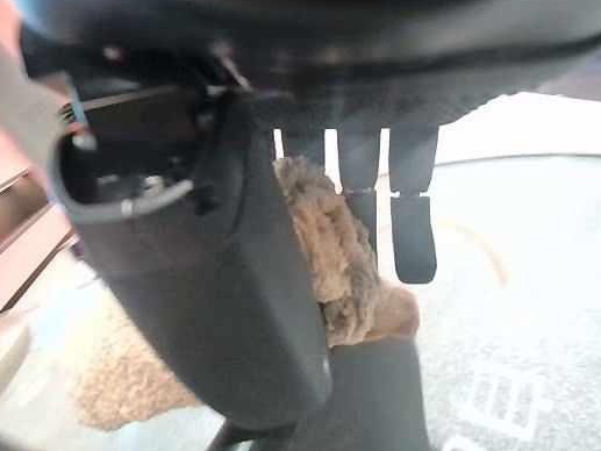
Range to pixel column 462, row 367? Roughly is fine. Use a full sentence.
Answer:
Looking through the camera, pixel column 462, row 367 is about 14 centimetres away.
Find the distance between pixel column 313, row 385 and the camera. Roughly is fine. Use a full sentence.
Answer:
Pixel column 313, row 385 sits 8 centimetres from the camera.
Looking at this photo, what's the depth of pixel column 220, row 408? Roughly is fine. Use a full sentence.
Answer:
From the viewpoint of this photo, pixel column 220, row 408 is 8 centimetres away.
Measure the straight-line distance from pixel column 462, row 367 to pixel column 220, row 408. Roughly is fine. Use a full sentence.
Answer:
Measured in 3D, the distance from pixel column 462, row 367 to pixel column 220, row 408 is 10 centimetres.
Distance of pixel column 300, row 307 from the lens? Roughly is fine. Use a full sentence.
Answer:
Pixel column 300, row 307 sits 7 centimetres from the camera.
Is pixel column 197, row 319 more than 9.8 centimetres from where the picture was taken? Reply YES or NO.
Answer:
NO
Check: pixel column 507, row 206 nearer than 11 centimetres to camera? Reply YES or NO.
Answer:
NO
